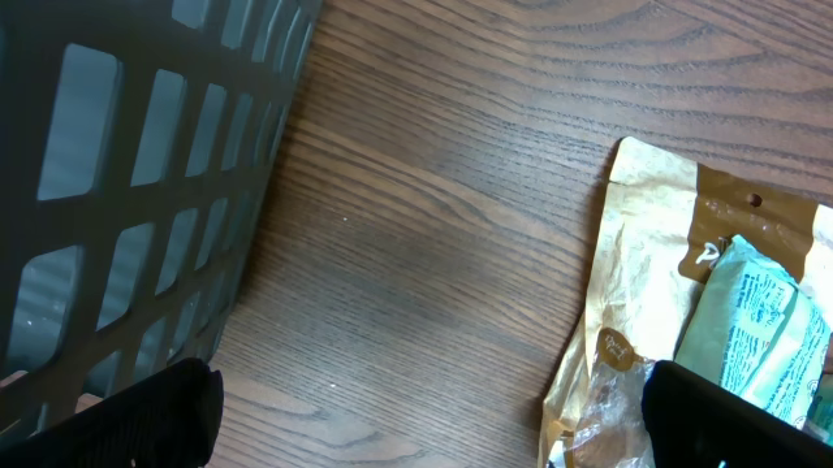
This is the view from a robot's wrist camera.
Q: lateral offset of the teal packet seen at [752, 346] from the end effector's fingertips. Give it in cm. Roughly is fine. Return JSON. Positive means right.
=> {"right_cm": 16}
